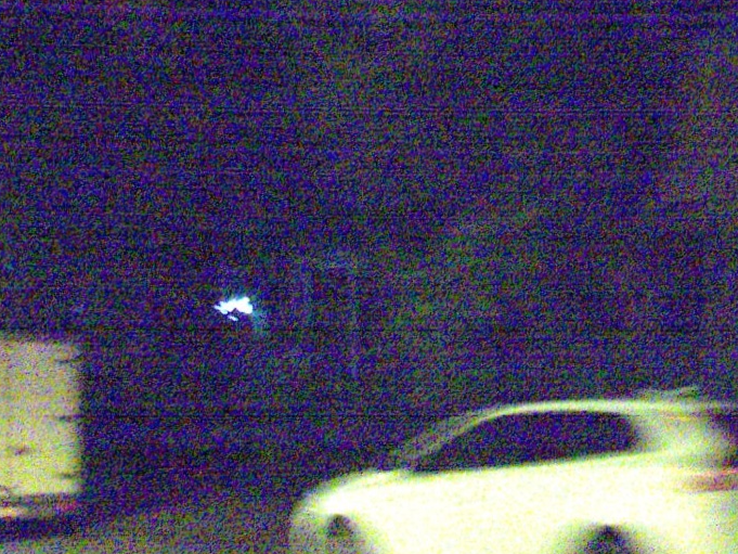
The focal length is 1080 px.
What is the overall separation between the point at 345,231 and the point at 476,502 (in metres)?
15.6

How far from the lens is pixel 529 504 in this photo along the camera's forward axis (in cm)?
742

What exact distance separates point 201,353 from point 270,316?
333cm

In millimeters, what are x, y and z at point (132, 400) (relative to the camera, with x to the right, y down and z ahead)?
(-4038, 2151, 20013)

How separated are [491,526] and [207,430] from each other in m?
14.1

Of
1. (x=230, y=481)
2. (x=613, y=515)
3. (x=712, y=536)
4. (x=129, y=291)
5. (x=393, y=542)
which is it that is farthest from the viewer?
(x=230, y=481)

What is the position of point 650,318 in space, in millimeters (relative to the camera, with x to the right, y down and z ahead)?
(3440, 462, 12912)

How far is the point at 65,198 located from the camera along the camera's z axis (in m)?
20.0

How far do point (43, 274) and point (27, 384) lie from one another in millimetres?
4930

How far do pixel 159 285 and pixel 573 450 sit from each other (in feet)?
43.9

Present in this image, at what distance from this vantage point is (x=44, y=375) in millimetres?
15925

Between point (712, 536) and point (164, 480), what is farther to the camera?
point (164, 480)

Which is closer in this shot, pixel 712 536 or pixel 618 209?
pixel 712 536

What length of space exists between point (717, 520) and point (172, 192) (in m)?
16.9

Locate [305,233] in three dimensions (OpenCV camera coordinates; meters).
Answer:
(-1.19, -0.82, 22.94)

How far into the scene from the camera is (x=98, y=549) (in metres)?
14.7

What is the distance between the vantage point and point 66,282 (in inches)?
792

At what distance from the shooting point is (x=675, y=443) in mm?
6759

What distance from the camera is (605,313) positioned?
44.4 feet

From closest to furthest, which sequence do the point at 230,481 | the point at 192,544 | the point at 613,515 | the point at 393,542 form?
the point at 613,515, the point at 393,542, the point at 192,544, the point at 230,481

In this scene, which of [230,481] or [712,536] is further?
[230,481]

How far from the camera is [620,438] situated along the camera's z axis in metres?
7.11

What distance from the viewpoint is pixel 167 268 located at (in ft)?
66.1
